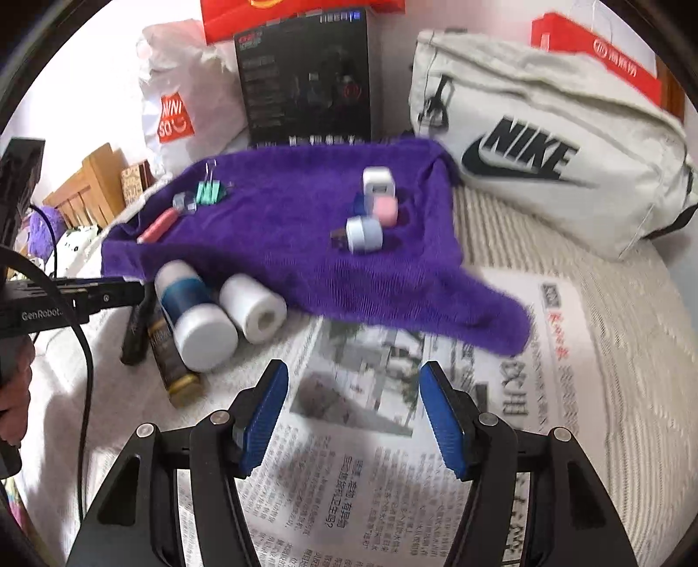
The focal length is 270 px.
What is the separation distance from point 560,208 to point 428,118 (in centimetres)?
16.8

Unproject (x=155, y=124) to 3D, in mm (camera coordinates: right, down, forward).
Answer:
(-351, -303, 301)

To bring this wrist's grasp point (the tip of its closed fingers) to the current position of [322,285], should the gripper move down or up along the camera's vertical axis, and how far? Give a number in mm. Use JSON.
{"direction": "up", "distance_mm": 43}

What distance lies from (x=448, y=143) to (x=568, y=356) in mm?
238

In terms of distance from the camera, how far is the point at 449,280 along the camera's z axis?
0.405ft

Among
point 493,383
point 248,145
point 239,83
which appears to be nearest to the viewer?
point 493,383

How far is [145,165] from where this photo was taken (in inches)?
22.17

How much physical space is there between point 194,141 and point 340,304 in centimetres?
40.3

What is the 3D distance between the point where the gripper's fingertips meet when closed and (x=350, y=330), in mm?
30

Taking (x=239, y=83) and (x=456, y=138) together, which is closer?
(x=456, y=138)

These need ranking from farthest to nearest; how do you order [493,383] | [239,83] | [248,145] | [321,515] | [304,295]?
[248,145], [239,83], [304,295], [493,383], [321,515]

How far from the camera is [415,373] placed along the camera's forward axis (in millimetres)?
132

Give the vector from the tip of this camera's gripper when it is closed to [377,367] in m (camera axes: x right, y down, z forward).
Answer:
(0.011, 0.000, 0.007)

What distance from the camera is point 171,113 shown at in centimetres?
27.4

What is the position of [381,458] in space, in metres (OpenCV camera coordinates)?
(0.012, 0.071, 0.103)

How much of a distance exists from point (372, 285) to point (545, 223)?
22.4cm

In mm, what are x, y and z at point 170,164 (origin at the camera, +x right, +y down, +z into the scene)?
(-333, -240, 360)

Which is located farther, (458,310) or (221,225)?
(221,225)

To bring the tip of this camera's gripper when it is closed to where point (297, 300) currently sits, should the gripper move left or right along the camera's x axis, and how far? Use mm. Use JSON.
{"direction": "left", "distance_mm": 35}

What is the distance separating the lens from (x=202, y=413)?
4.69 inches

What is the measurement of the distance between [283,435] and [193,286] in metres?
0.100

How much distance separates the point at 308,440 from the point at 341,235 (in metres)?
0.132

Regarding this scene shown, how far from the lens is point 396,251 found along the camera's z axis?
0.189 m

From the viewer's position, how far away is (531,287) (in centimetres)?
15.8

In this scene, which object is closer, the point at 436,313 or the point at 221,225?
the point at 436,313

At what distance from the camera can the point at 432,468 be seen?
0.320 ft

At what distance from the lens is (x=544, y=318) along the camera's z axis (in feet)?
0.461
